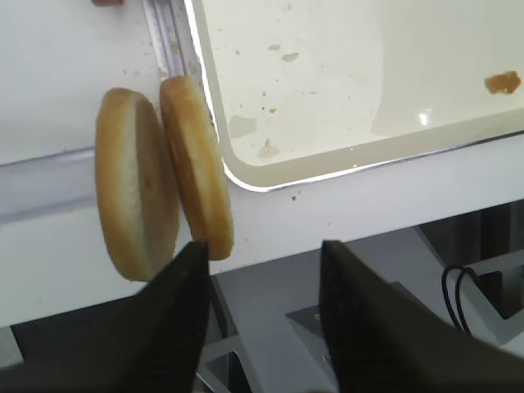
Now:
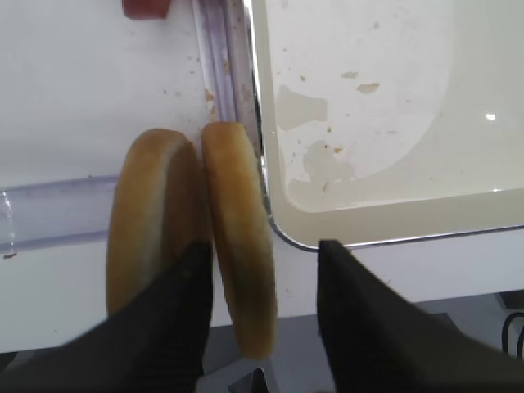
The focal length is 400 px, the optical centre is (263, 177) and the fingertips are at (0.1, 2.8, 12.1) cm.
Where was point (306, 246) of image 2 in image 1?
[256, 191]
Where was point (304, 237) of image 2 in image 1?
[253, 182]
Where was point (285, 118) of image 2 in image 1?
[227, 86]
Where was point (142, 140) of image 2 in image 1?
[108, 97]
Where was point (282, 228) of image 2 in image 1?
[234, 175]
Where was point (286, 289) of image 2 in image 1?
[245, 238]
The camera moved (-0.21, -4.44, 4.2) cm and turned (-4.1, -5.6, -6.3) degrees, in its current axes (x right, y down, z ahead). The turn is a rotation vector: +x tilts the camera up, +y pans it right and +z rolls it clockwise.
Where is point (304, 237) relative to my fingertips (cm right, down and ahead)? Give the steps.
In image 1: (253, 182)
Lens distortion: small
Corrected for the turn = (253, 182) rotated by (4.1, 5.6, 6.3) degrees = (293, 154)
Disparity in y = 154 - 237 = -83 px
Pixels from centre = 154 - 177 = -23 px
Depth = (focal length * move down - pixels from centre * move ahead) / disparity = (400 * (-4.44) - (-23) * 4.2) / (-83) = (-1776 - (-96.6)) / (-83) = -1679.4 / (-83) = 20.2 cm
Right of the camera = (x - centre x) * depth / focal length = (304 - 263) * 20.2 / 400 = 2.1 cm
Down from the camera = (y - centre y) * depth / focal length = (237 - 177) * 20.2 / 400 = 3.0 cm
From the fingertips = (right, down, depth) - fingertips = (2.1, 3.0, 20.2) - (0.1, 2.8, 12.1) = (2.0, 0.2, 8.1) cm
Between the fingers? no
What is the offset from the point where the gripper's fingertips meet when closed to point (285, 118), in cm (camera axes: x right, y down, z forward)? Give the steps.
In image 1: (227, 86)
Lens distortion: small
Corrected for the turn = (227, 86) rotated by (4.1, 5.6, 6.3) degrees = (278, 54)
Disparity in y = 54 - 118 = -64 px
Pixels from centre = 54 - 177 = -123 px
Depth = (focal length * move down - pixels from centre * move ahead) / disparity = (400 * (-4.44) - (-123) * 4.2) / (-64) = (-1776 - (-516.6)) / (-64) = -1259.4 / (-64) = 19.7 cm
Right of the camera = (x - centre x) * depth / focal length = (285 - 263) * 19.7 / 400 = 1.1 cm
Down from the camera = (y - centre y) * depth / focal length = (118 - 177) * 19.7 / 400 = -2.9 cm
From the fingertips = (right, down, depth) - fingertips = (1.1, -2.9, 19.7) - (0.1, 2.8, 12.1) = (1.0, -5.7, 7.6) cm
Between the fingers? no
